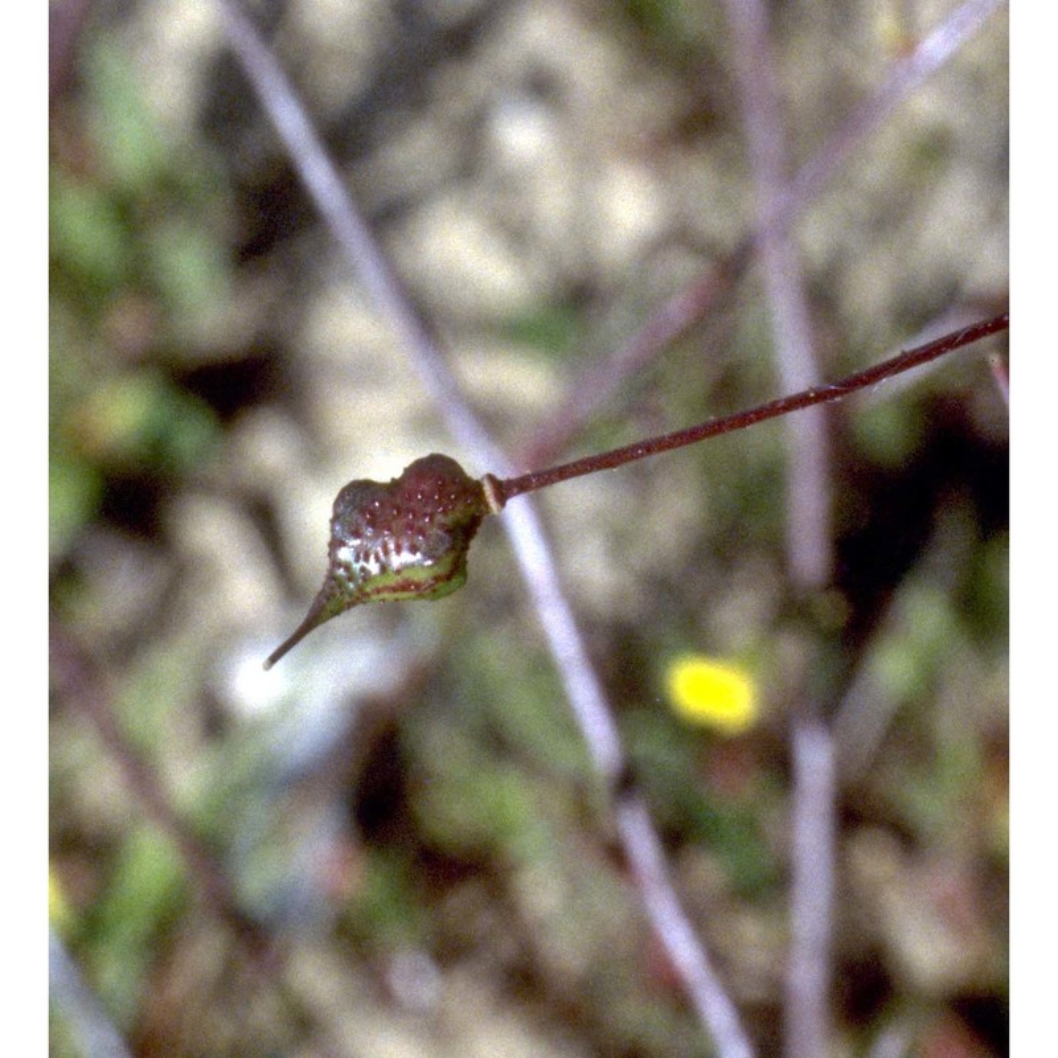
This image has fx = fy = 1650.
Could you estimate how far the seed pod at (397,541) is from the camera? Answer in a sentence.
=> The depth of the seed pod at (397,541) is 5.5 cm.
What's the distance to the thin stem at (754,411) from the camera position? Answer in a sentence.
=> The thin stem at (754,411) lies at roughly 5.5 cm from the camera.
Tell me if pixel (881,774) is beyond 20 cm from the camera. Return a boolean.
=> False
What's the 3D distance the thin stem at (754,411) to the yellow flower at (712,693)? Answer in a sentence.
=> The direct distance between the thin stem at (754,411) and the yellow flower at (712,693) works out to 5.0 cm.
